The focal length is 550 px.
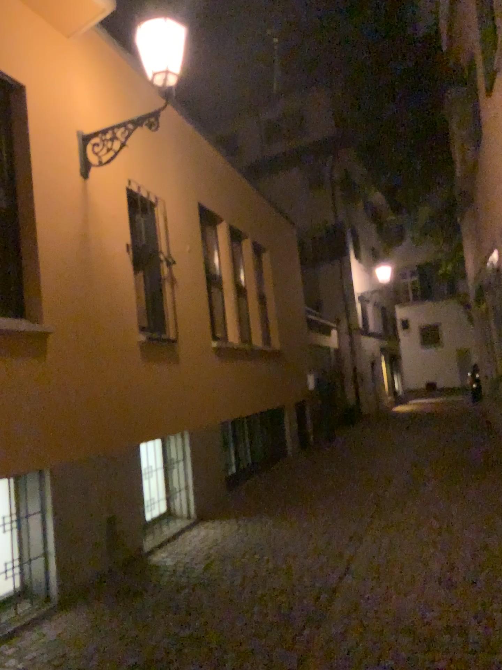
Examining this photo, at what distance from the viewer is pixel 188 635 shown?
3.49 meters

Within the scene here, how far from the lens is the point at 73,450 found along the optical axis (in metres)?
4.42

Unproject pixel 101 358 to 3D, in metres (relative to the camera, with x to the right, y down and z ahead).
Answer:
(-1.32, 0.27, 4.90)

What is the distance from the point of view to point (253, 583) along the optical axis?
4008mm

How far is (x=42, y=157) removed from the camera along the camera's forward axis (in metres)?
4.66

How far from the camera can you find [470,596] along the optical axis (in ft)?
11.4

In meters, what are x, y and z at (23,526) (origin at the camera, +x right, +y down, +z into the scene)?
(-1.64, 1.43, 3.96)

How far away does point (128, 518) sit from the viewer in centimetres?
497

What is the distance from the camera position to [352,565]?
14.3ft

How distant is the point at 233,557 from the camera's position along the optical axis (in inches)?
181

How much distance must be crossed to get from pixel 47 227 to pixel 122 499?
8.09 feet

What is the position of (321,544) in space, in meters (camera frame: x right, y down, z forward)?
(0.64, 1.93, 4.88)

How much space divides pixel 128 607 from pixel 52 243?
2.86 m

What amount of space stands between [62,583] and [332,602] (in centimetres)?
203

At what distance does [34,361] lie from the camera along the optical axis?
163 inches
